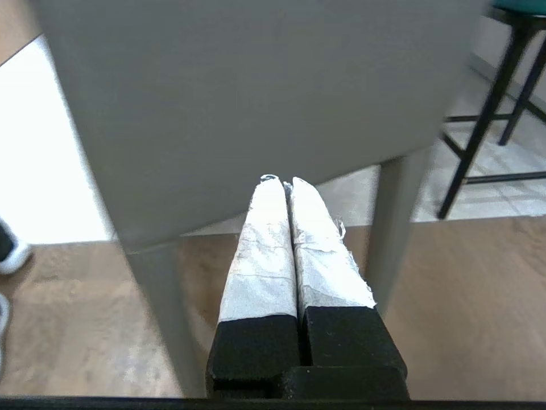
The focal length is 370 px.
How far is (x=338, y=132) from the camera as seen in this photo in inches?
14.07

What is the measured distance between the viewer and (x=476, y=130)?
0.974 meters

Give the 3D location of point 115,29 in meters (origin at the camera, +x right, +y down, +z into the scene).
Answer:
(-0.092, -0.102, 0.211)

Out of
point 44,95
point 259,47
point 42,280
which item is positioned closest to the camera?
point 259,47

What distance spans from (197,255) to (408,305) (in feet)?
1.827

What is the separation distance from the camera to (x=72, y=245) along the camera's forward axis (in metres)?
1.032

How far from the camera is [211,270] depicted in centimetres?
97.8

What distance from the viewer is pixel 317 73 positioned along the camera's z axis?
0.302 metres

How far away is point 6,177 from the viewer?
4.170ft

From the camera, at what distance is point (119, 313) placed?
875mm

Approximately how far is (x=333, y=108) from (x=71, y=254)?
37.12 inches

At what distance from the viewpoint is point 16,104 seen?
5.607ft

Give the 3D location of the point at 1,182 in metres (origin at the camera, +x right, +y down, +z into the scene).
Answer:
(-0.961, -0.080, 1.248)

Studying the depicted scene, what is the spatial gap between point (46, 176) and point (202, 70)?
127.0 cm

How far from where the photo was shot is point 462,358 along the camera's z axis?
2.658ft

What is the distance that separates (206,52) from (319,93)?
109 millimetres

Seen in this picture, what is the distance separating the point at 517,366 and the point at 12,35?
2.918 meters

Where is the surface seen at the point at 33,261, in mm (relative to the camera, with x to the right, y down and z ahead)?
(-670, 158, 987)

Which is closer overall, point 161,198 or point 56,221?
point 161,198

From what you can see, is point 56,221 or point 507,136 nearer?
point 56,221

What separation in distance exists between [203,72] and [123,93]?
0.056 m

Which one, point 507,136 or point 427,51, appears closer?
point 427,51

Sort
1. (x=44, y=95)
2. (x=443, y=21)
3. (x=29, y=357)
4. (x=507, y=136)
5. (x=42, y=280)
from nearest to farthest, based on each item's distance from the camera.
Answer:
(x=443, y=21), (x=29, y=357), (x=42, y=280), (x=507, y=136), (x=44, y=95)
